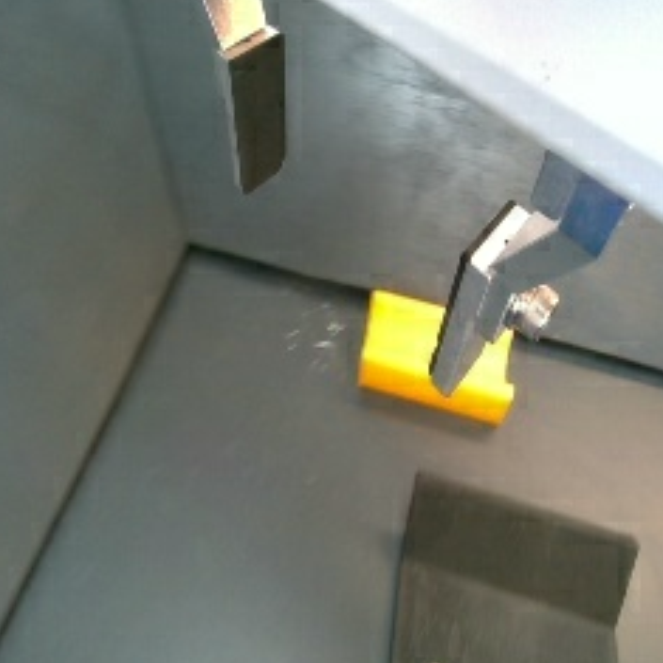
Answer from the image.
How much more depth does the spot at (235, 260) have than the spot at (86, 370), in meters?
0.086

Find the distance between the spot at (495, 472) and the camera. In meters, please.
0.292

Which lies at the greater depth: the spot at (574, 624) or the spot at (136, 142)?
spot at (136, 142)

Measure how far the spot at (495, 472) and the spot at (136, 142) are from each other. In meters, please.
0.321

